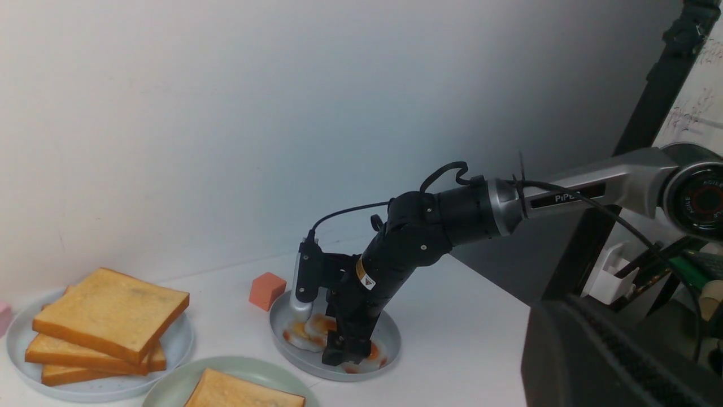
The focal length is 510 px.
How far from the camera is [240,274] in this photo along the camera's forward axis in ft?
2.68

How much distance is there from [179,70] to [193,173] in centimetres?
13.9

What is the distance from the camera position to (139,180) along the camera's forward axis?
64.0 centimetres

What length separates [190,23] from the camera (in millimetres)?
596

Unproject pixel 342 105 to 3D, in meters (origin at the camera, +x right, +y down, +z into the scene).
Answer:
(-0.037, -0.167, 0.817)

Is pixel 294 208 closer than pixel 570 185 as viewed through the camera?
No

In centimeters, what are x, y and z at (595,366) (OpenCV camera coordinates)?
(4.1, 2.8, 9.1)

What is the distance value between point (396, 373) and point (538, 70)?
32.01 inches

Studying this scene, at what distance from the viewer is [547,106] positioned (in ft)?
4.29

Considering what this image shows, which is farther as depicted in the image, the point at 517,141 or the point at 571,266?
the point at 517,141

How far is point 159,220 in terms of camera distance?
0.69m

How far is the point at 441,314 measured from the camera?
0.90 meters

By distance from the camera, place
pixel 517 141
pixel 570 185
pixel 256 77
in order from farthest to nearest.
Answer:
pixel 517 141 → pixel 256 77 → pixel 570 185

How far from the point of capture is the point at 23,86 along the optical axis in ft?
1.67

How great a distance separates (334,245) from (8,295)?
1.710 ft

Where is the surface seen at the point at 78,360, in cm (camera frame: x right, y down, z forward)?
(-29.2, 15.3, 52.1)

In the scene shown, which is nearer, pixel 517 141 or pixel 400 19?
pixel 400 19

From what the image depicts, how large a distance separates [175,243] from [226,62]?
26.1cm

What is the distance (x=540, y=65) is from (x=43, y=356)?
3.613 ft

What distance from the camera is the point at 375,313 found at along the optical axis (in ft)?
1.99

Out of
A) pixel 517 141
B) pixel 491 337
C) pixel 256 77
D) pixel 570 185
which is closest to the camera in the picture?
pixel 570 185

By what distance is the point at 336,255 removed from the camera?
0.63m

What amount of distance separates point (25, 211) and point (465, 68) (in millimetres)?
760
